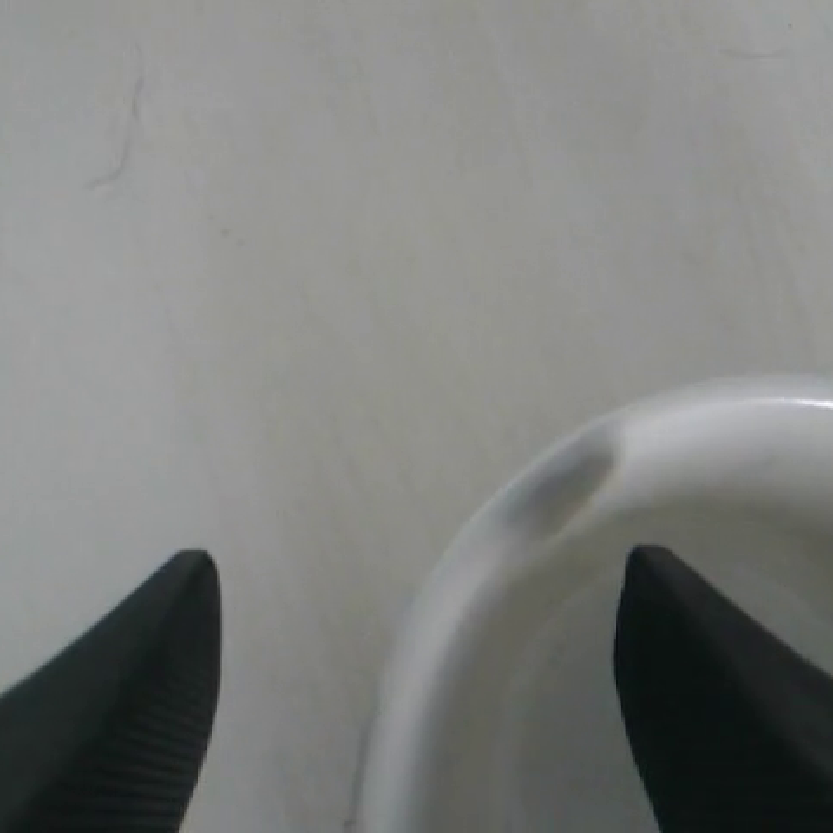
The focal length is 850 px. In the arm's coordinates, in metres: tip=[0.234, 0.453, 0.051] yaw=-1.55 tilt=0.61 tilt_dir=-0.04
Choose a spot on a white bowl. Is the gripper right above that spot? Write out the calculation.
White bowl: pixel (469, 724)
Going straight down, the gripper lands at: (407, 606)
Error right in the picture ≈ 0.013 m
Error up in the picture ≈ -0.021 m
Picture right, in the arm's axes = (cos(yaw), sin(yaw)) = (cos(-1.55), sin(-1.55)) = (0.021, -1.000)
Picture up, in the arm's axes = (-sin(yaw), cos(yaw)) = (1.000, 0.021)
Move = error right * picture right + error up * picture up = 0.013 * (0.021, -1.000) + (-0.021) * (1.000, 0.021) = (-0.021, -0.013) m
Target = tip + move = (0.234, 0.453) + (-0.021, -0.013) = (0.213, 0.440) m
Length of the move = sqrt((-0.021)^2 + (-0.013)^2) = 0.025 m
Lined up (within 0.02 m)? 0.025 >= 0.02, so no
